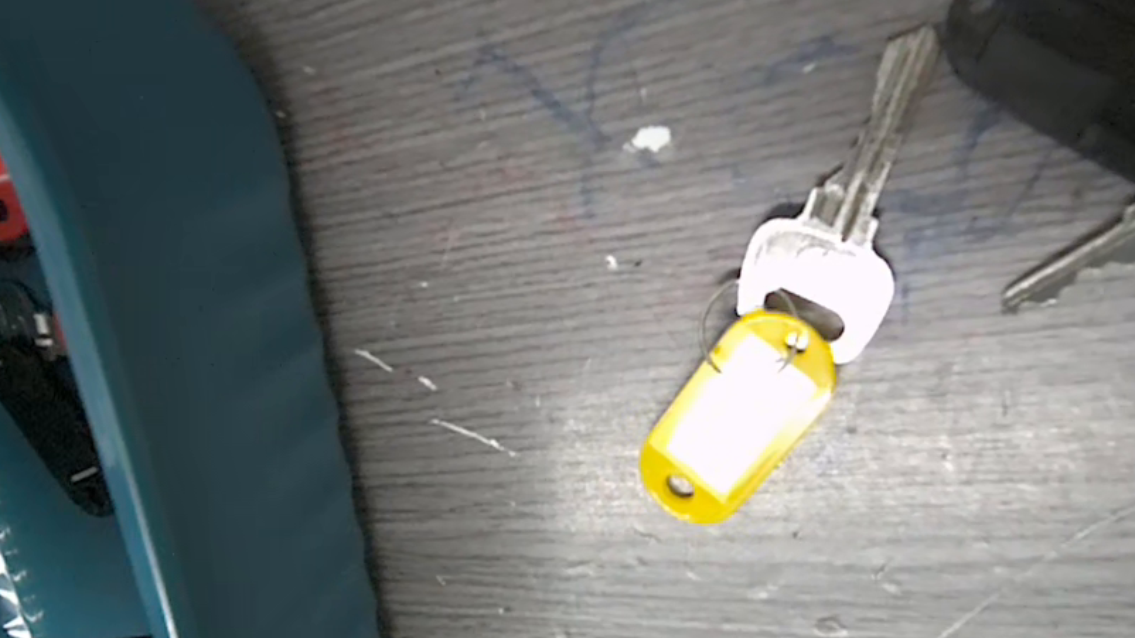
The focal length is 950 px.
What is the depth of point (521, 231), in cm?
18.5
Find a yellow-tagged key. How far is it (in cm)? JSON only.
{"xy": [752, 401], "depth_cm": 17.3}
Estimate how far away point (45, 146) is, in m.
0.134
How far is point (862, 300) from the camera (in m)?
0.164
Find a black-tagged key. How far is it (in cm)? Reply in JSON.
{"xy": [1120, 71], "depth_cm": 13.4}
